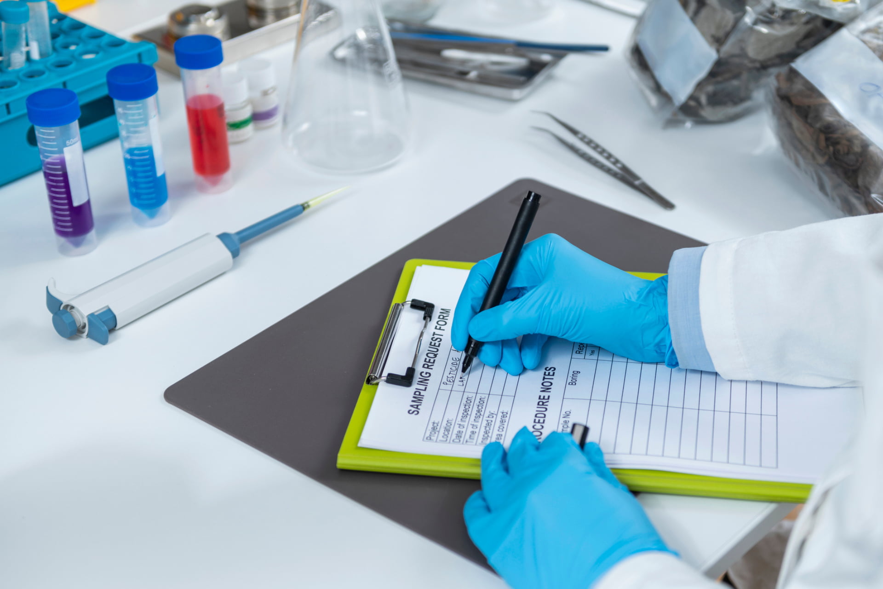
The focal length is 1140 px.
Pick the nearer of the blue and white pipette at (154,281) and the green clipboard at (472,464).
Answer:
green clipboard
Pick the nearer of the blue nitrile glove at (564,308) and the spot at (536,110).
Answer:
blue nitrile glove at (564,308)
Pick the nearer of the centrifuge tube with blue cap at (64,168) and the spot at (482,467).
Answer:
spot at (482,467)
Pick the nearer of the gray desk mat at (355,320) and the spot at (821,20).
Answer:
gray desk mat at (355,320)
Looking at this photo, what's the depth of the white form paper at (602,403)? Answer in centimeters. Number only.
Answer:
69.7
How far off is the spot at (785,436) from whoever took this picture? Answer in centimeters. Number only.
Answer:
67.6
